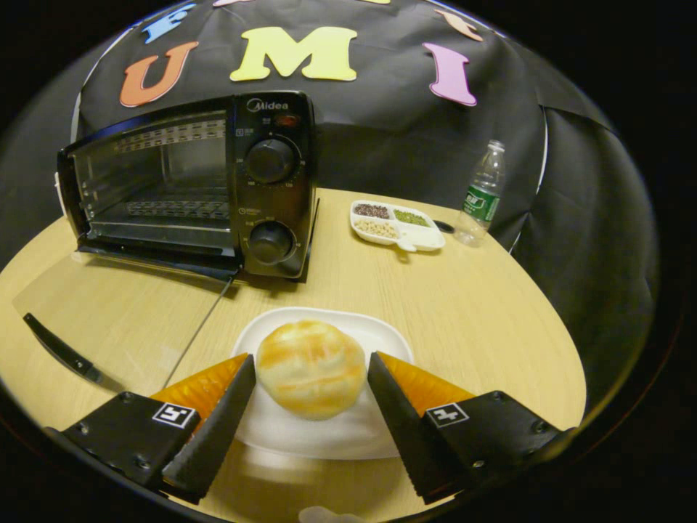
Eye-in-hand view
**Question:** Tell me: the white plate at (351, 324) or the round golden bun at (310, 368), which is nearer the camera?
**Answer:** round golden bun

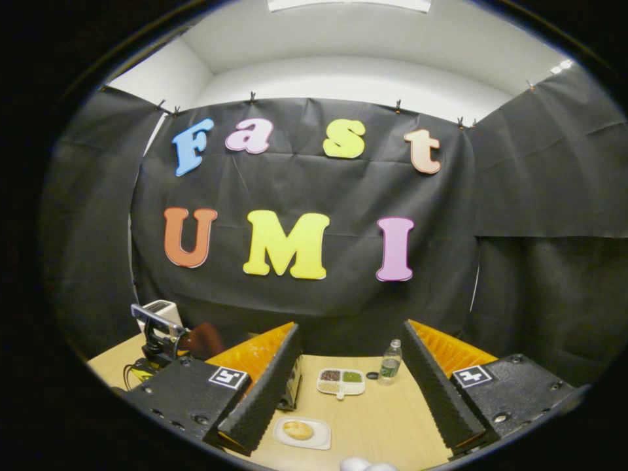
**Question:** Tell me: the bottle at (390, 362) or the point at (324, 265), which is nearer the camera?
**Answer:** bottle at (390, 362)

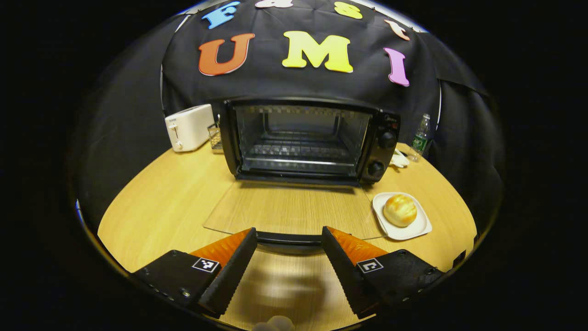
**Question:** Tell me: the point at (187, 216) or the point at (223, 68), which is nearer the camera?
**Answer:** point at (187, 216)

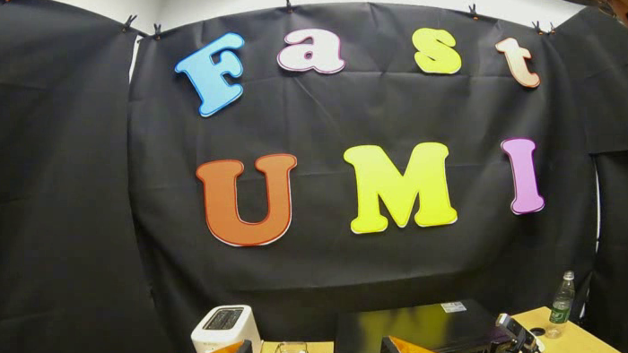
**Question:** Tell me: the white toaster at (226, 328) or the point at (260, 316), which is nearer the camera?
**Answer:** white toaster at (226, 328)

